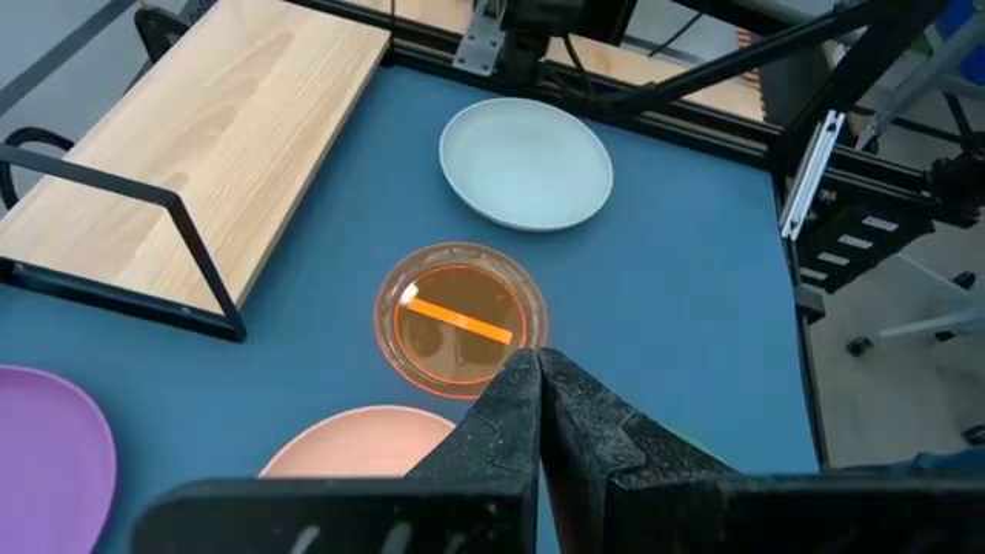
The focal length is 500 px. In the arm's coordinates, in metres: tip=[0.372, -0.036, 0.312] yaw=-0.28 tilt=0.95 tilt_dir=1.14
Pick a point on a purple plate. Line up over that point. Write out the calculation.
Purple plate: at (56, 437)
Going straight down, the gripper lands at: (429, 538)
Error right in the image ≈ -0.268 m
Error up in the image ≈ 0.057 m
Image right, in the arm's axes = (cos(yaw), sin(yaw)) = (cos(-0.28), sin(-0.28)) = (0.961, -0.276)
Image up, in the arm's axes = (-sin(yaw), cos(yaw)) = (0.276, 0.961)
Move = error right × image right + error up × image up = -0.268 × (0.961, -0.276) + 0.057 × (0.276, 0.961) = (-0.242, 0.129) m
Target = tip + move = (0.372, -0.036) + (-0.242, 0.129) = (0.130, 0.093) m
Length of the move = √((-0.242)² + 0.129²) = 0.274 m
Already lined up (within 0.02 m)? 0.274 ≥ 0.02, so no
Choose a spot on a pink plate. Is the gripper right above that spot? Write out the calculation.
Pink plate: at (371, 440)
Going straight down, the gripper lands at: (429, 538)
Error right in the image ≈ -0.051 m
Error up in the image ≈ 0.068 m
Image right, in the arm's axes = (cos(yaw), sin(yaw)) = (cos(-0.28), sin(-0.28)) = (0.961, -0.276)
Image up, in the arm's axes = (-sin(yaw), cos(yaw)) = (0.276, 0.961)
Move = error right × image right + error up × image up = -0.051 × (0.961, -0.276) + 0.068 × (0.276, 0.961) = (-0.030, 0.079) m
Target = tip + move = (0.372, -0.036) + (-0.030, 0.079) = (0.342, 0.043) m
Length of the move = √((-0.030)² + 0.079²) = 0.085 m
Lined up (within 0.02 m)? 0.085 ≥ 0.02, so no
